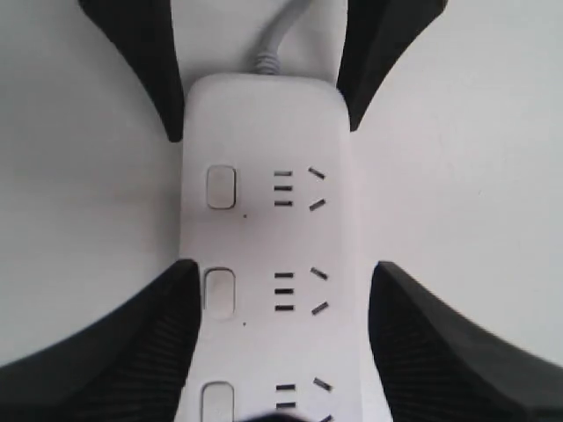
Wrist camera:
the depth at pixel 507,165? In cm, please.
Answer: ~22 centimeters
So how far away from us is pixel 66,15 in this picture? In cm, please.
Answer: ~21 centimeters
How far is pixel 421,202 from where the picture was taken? In cm, please.
Answer: ~21 centimeters
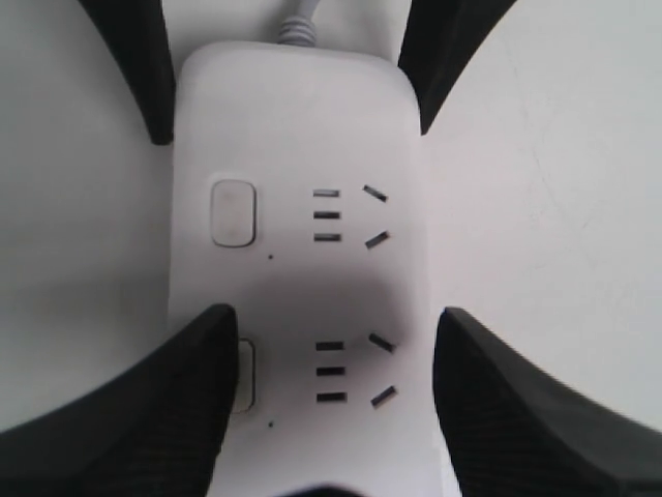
the depth at pixel 412,271? In cm, please.
Answer: ~14 centimeters
So how far away from us is pixel 639,122 in this picture? In cm, please.
Answer: ~20 centimeters
How far is pixel 109,331 from where the picture was taken? In cm, please.
Answer: ~15 centimeters
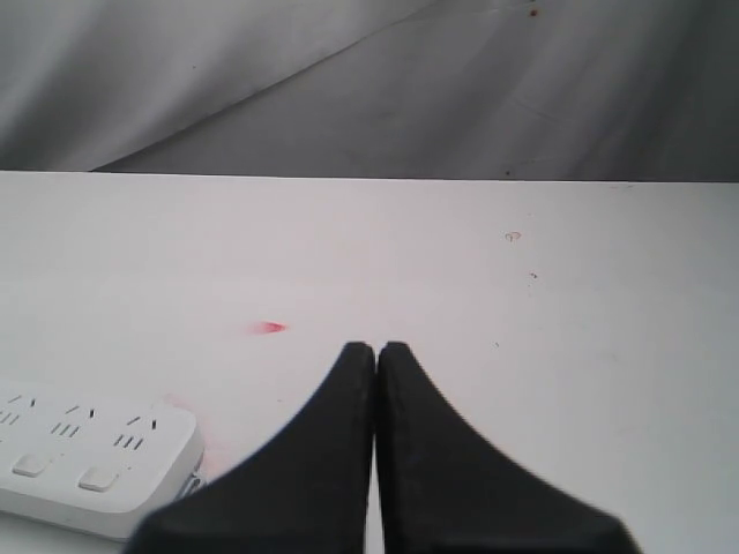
the depth at pixel 693,147? In cm, please.
Answer: ~91 centimeters
So how far away from us is pixel 271,329 in this picture? In cm, please.
Answer: ~44 centimeters
How far is pixel 46,376 from where the picture was taken? In cm, please.
Answer: ~40 centimeters
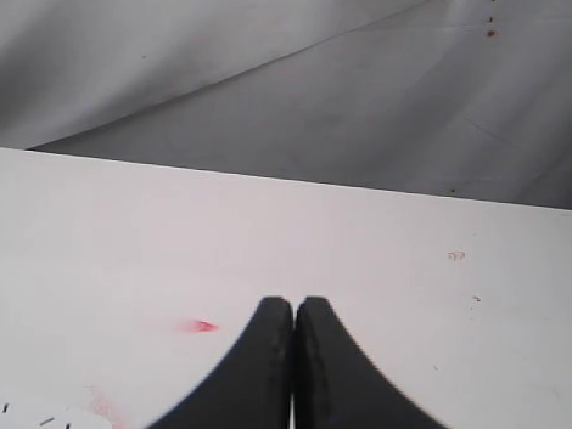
the depth at pixel 102,361? In cm, please.
Answer: ~41 centimeters
So how far away from us is pixel 121,362 in this picture? In cm, please.
Answer: ~41 centimeters
How far is pixel 228,185 from where the picture was taken? In cm, please.
Answer: ~69 centimeters
